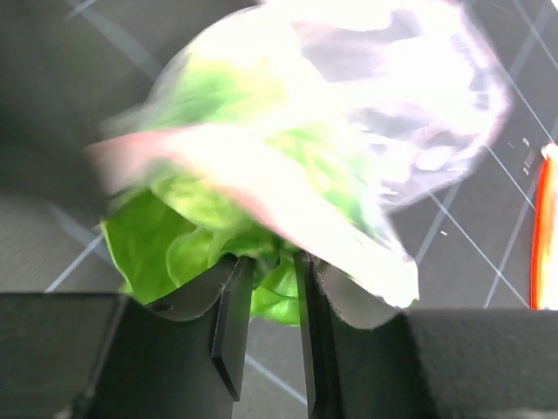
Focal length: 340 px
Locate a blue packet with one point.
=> I can't find the blue packet in this picture.
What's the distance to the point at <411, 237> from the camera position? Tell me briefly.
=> Depth: 31.1 cm.
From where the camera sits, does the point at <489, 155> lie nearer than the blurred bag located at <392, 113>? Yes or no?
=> no
